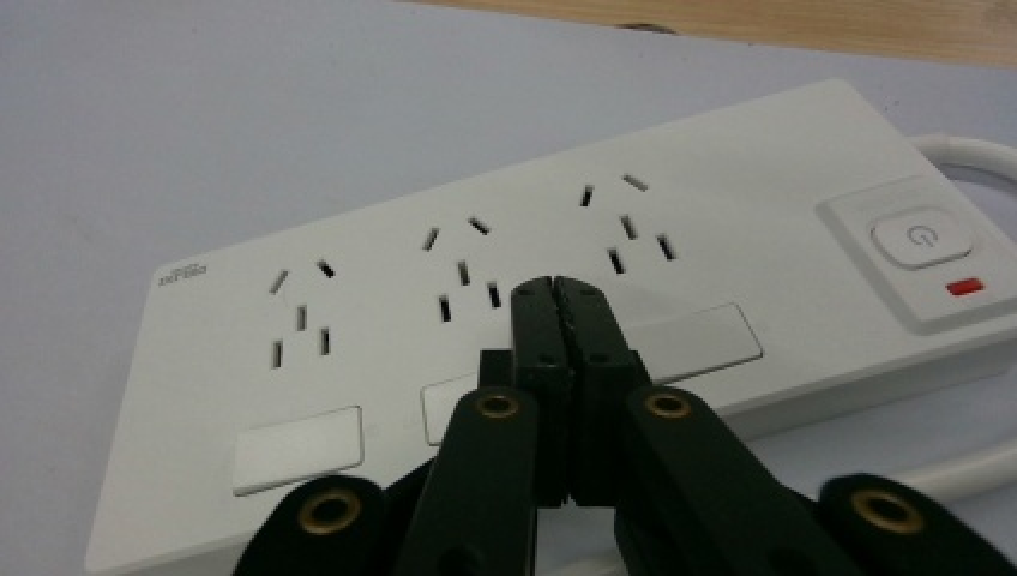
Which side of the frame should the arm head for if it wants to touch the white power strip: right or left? right
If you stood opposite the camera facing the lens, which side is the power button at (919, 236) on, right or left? left
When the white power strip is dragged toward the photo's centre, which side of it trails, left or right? right
